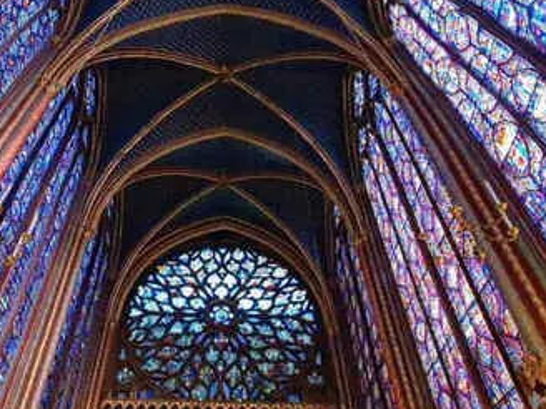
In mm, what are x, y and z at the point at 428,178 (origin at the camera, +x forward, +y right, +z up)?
(14180, 3609, 646)

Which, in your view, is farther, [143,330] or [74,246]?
[143,330]

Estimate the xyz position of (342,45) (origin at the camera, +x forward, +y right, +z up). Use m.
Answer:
(16.56, 1.95, 4.53)

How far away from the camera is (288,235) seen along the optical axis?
2431cm

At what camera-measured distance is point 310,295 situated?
79.2 feet

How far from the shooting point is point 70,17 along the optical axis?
51.9ft

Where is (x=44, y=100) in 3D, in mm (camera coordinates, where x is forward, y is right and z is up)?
(13531, -5477, 2479)

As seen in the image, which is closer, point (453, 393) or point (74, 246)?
point (453, 393)

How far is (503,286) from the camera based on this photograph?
10235 mm

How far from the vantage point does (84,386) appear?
63.1ft

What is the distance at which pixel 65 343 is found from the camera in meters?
18.3

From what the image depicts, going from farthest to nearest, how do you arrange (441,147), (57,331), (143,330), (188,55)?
(143,330) → (188,55) → (57,331) → (441,147)

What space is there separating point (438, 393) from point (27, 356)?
31.9ft

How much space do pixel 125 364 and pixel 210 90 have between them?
10214 millimetres

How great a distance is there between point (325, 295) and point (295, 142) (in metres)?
6.05

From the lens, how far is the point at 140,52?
17.9m

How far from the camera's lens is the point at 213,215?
83.1 ft

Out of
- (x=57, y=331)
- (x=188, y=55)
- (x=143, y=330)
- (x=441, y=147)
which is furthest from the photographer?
(x=143, y=330)

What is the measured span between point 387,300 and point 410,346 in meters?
1.46

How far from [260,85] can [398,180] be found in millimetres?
6578

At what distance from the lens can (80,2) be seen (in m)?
16.1

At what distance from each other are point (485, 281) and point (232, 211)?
14559 mm

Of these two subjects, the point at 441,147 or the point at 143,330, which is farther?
the point at 143,330
